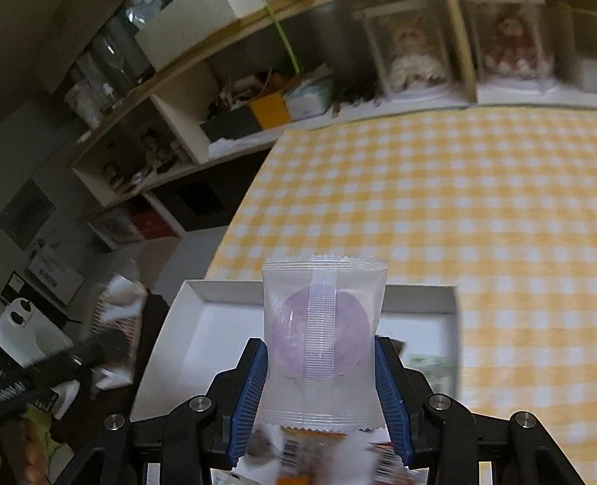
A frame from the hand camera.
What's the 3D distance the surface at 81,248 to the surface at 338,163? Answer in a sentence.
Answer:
A straight line from the surface at 81,248 to the surface at 338,163 would be 190.2 centimeters long.
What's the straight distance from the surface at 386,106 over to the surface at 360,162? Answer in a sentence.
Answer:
From the surface at 386,106 to the surface at 360,162 it is 20.6 centimeters.
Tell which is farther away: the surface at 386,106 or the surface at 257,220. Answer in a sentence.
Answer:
Of the two, the surface at 386,106 and the surface at 257,220, the farther is the surface at 386,106.
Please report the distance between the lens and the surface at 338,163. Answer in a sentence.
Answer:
In camera coordinates, the surface at 338,163 has a depth of 48.1 centimeters.
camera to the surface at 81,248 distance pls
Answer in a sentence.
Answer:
The surface at 81,248 appears at a camera distance of 161.4 centimeters.
